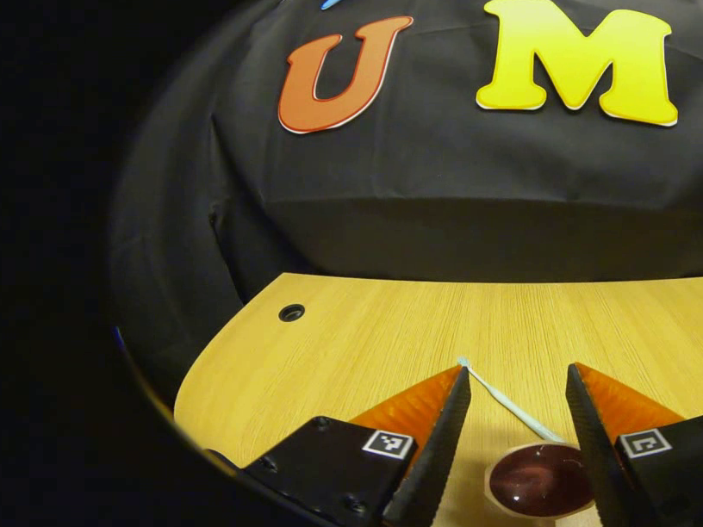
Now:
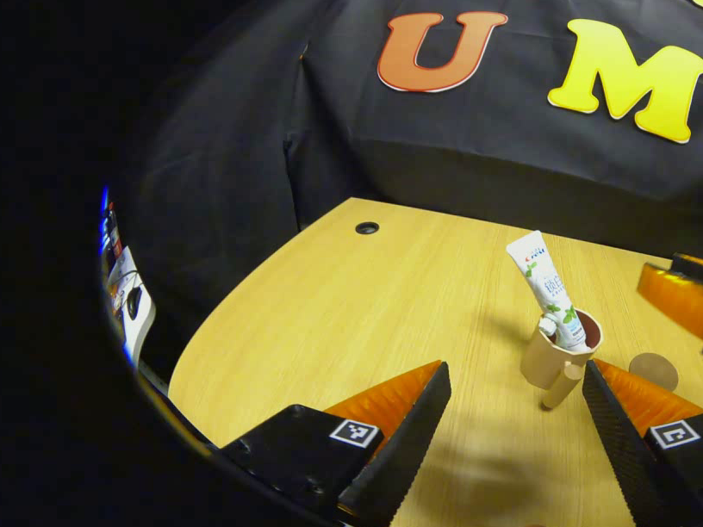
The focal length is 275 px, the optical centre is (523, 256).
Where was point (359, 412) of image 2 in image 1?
on the gripper
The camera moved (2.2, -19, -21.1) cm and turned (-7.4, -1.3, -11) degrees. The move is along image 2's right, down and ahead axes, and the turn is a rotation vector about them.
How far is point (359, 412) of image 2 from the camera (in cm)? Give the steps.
Match in image 1: it moves with the camera, so can't triangulate
Depth by eye ≈ 8.1 cm
